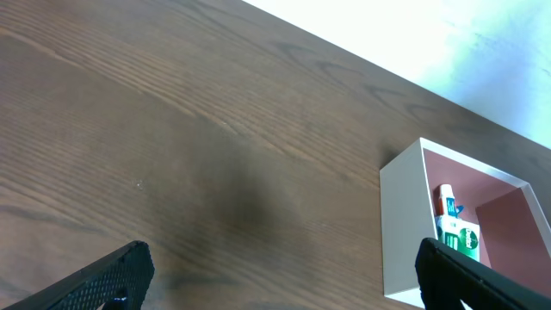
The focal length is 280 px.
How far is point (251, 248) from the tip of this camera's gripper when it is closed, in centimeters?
23.2

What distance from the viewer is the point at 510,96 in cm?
59.9

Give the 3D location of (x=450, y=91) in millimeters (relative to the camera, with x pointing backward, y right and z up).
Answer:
(-628, 391, 144)

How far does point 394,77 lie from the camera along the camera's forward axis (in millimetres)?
627

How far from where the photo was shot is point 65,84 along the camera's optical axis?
351mm

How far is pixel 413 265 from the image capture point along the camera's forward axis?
3.24 inches

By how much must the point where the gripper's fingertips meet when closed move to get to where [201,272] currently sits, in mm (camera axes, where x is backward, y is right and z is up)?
(-190, -77, -86)

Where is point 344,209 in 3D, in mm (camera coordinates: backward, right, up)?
(-385, 92, -75)

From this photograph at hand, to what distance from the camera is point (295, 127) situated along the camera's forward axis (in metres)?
0.440

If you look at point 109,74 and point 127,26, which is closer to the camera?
point 109,74

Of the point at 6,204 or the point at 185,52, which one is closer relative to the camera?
the point at 6,204

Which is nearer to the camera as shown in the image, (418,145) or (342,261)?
(342,261)

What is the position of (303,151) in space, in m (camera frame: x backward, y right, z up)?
(-0.418, 0.038, 0.005)

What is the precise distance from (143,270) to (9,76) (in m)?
0.393

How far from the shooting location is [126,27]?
443mm

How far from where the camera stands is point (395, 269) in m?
0.334

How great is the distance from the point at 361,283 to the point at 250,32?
0.471 meters

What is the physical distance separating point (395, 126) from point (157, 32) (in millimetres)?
452

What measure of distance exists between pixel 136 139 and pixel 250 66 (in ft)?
0.771

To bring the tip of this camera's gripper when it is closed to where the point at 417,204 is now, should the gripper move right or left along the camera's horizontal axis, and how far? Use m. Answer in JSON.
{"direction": "right", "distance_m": 0.172}

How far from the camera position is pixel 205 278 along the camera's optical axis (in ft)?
0.928

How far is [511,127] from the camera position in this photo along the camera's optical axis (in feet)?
2.142

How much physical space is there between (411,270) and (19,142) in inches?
15.13

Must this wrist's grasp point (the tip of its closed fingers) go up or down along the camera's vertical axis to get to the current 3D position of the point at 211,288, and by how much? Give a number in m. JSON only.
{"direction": "down", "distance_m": 0.100}

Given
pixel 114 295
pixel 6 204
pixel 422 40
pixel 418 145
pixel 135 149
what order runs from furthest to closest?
pixel 422 40 > pixel 418 145 > pixel 135 149 > pixel 6 204 > pixel 114 295

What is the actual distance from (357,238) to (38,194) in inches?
14.27

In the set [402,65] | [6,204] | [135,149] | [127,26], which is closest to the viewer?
[6,204]
